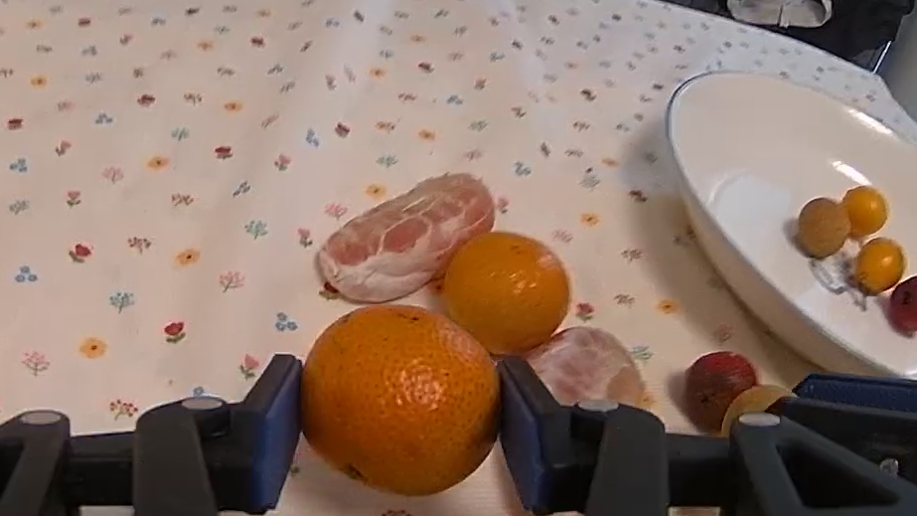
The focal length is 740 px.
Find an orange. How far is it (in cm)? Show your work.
Position in the image: (396, 387)
Edges: (310, 353), (492, 444)
Span in the image = √((492 - 310)² + (444 - 353)²) = 203 px
Physical span ≈ 3.8 cm
Distance from the camera = focal length × physical span / span in the image = 740 × 3.8 / 203 = 13.9 cm
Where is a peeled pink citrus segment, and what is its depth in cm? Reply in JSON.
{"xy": [401, 244], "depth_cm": 23.2}
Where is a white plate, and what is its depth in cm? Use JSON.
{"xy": [760, 145], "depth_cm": 33.6}
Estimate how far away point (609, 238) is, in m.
0.285
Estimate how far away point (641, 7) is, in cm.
48.4
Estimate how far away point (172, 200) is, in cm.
25.4
